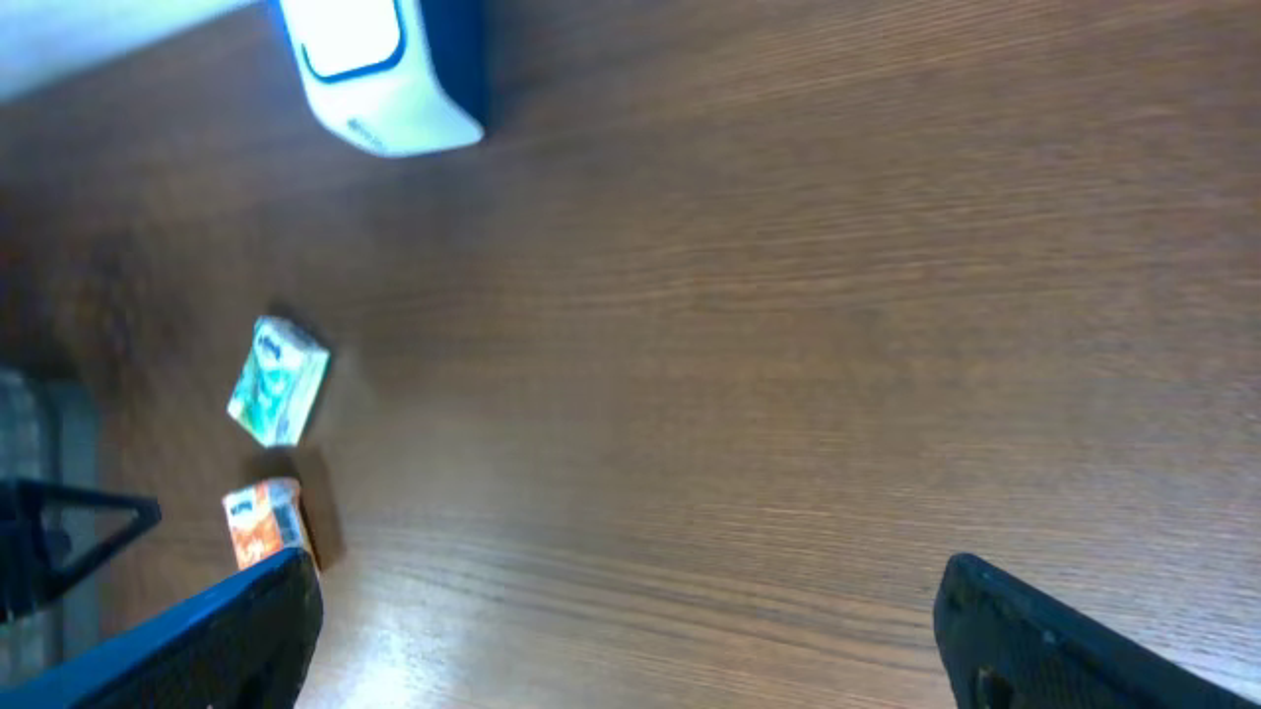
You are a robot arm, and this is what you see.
> To grasp the small green box, what opening width is needed? Answer in cm. Roughly is fine.
5
> What is the true length of the small green box, not its size in pixels? Answer in cm. Roughly is fine.
8
> What depth would a depth sensor at the camera report for the small green box? Answer in cm. Roughly is fine.
42
